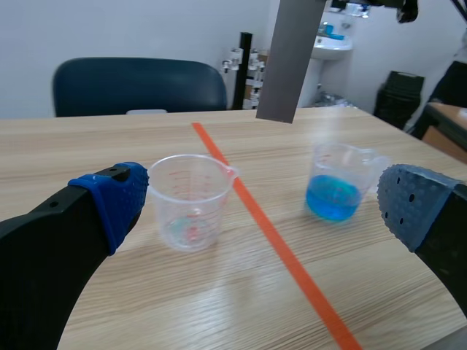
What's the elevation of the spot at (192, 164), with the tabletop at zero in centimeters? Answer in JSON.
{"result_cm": 7.7}
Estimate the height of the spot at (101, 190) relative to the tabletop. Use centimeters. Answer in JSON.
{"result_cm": 20.5}
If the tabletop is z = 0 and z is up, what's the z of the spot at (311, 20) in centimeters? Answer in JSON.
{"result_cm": 24.5}
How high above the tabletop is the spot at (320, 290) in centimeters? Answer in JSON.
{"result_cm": 0.0}
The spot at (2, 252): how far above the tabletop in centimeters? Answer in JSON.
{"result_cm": 21.1}
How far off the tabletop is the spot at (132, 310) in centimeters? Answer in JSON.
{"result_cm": 0.0}
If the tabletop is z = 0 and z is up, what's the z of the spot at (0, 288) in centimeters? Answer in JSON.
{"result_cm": 20.5}
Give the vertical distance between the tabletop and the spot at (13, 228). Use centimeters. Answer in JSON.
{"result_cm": 21.3}
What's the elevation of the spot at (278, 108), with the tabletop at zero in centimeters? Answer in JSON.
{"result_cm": 15.5}
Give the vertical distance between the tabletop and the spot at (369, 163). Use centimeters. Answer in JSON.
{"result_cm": 7.7}
